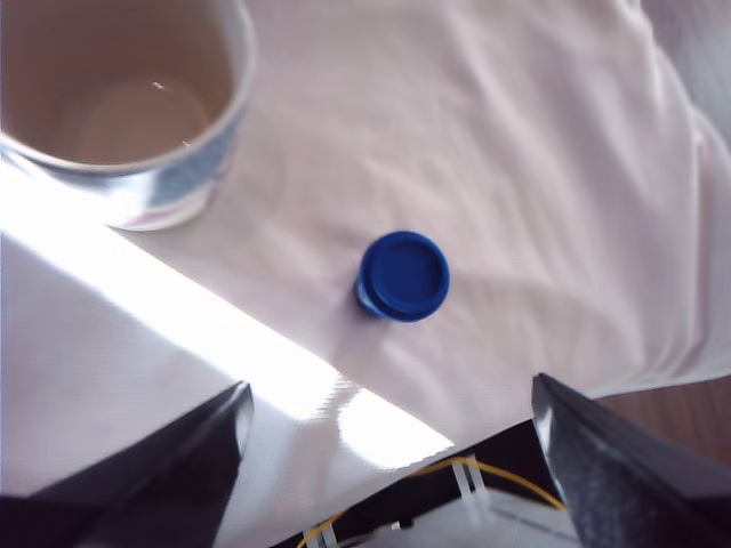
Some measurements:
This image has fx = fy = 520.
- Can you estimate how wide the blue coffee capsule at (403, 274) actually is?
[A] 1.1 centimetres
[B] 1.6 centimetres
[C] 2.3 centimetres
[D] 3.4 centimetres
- D
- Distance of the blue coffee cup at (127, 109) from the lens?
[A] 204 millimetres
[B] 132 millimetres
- A
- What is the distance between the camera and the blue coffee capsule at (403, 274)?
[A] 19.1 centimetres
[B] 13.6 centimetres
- A
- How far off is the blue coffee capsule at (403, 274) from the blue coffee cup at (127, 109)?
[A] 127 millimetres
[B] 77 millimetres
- A
